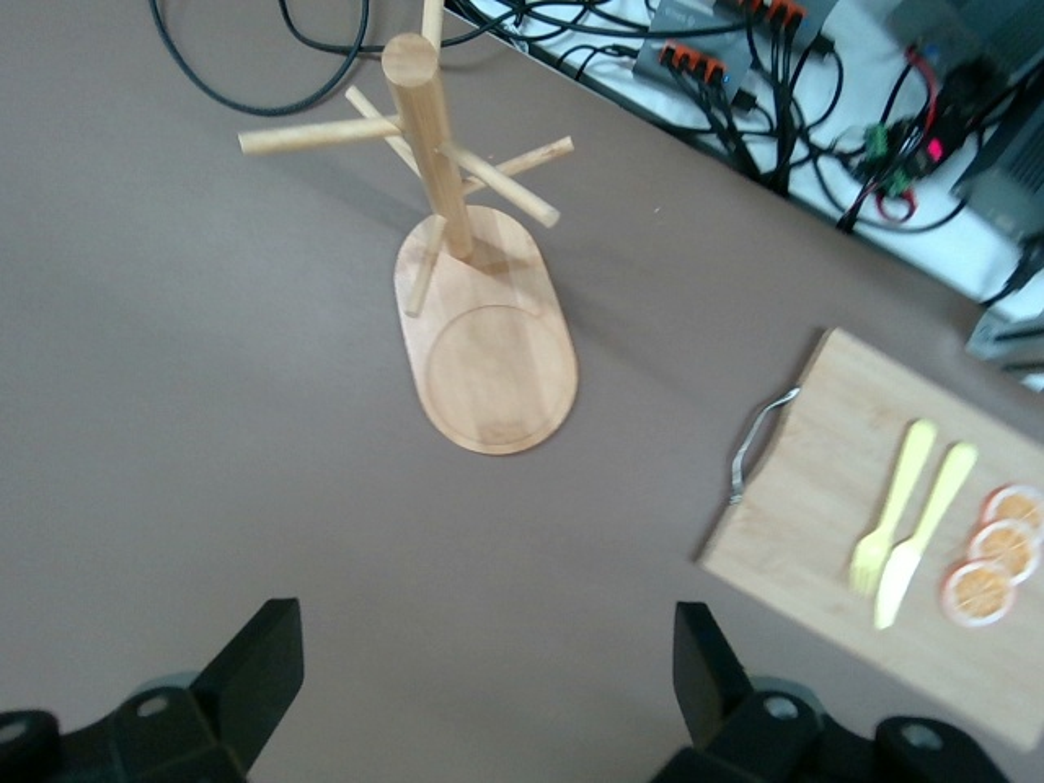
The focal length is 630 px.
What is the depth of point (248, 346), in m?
0.546
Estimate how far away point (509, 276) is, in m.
0.547
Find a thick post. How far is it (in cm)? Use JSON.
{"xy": [411, 72], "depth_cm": 26.9}
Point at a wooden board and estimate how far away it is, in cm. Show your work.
Location: (780, 545)
Opposite edges: (861, 657), (999, 423)
Apparent size = √((999 − 861)² + (657 − 423)²) = 272 px
Physical size ≈ 23.8 cm
Distance from the camera = focal length × physical size / apparent size = 630 × 23.8 / 272 = 55.1 cm
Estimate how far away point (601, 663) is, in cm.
54.7
